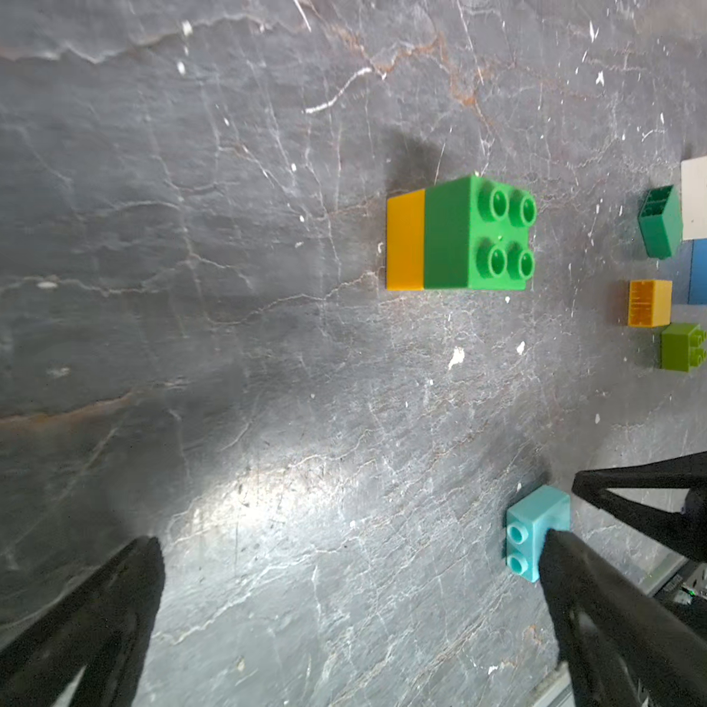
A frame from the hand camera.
Verify: TCP axis passes within 0.03 m of the yellow brick at (x=403, y=207). Answer yes or no.

No

Verify: TCP axis passes within 0.04 m of the green brick at (x=481, y=214). Answer yes or no.

No

What is the Euclidean distance from the gripper fingertips to the light blue lego brick at (x=540, y=514)? Give it in metres.

0.149

Distance from the jaw tips to the green brick at (x=481, y=214) along the approach axis? Give it in metres.

0.059

how far do I still have to push forward to be even with the yellow brick at (x=403, y=207)
Give it in metres.

0.082

